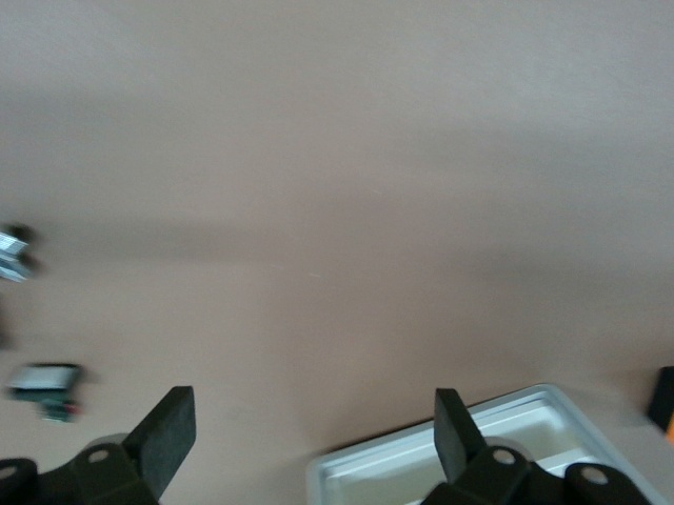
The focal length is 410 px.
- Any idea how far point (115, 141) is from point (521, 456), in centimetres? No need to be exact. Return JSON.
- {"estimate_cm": 34}
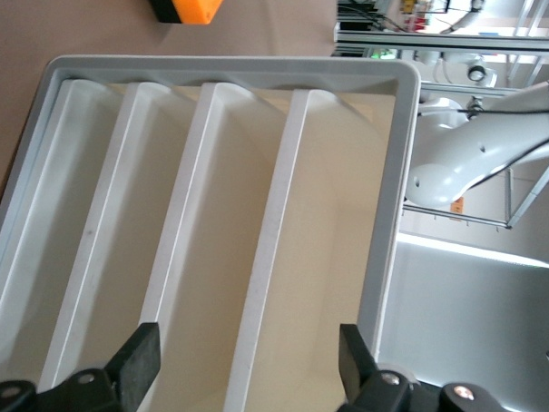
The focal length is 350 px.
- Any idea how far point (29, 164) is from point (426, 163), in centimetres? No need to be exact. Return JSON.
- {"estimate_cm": 55}
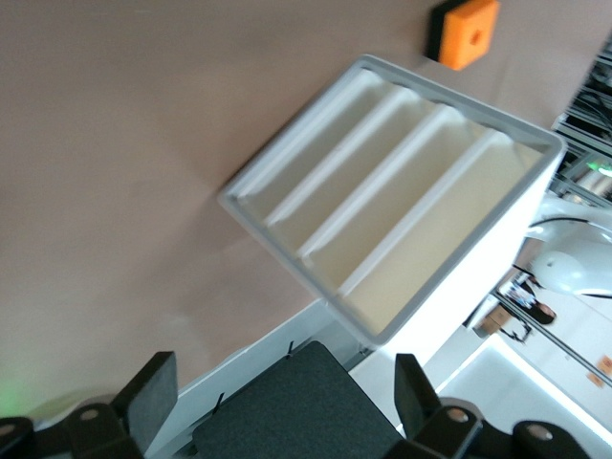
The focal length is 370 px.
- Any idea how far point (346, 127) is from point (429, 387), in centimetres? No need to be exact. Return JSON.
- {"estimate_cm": 43}
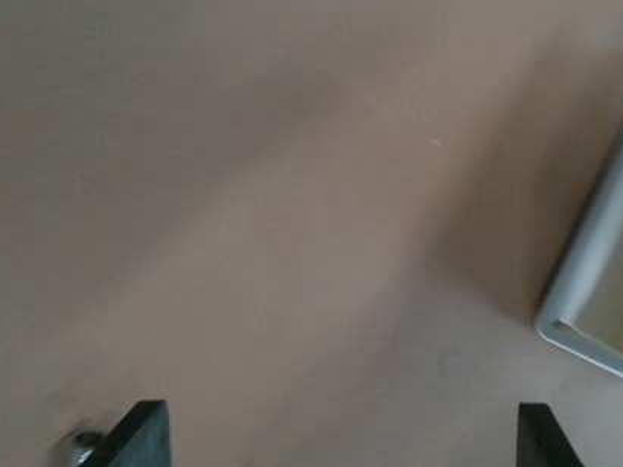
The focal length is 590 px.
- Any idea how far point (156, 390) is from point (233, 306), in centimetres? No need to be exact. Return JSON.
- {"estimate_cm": 6}
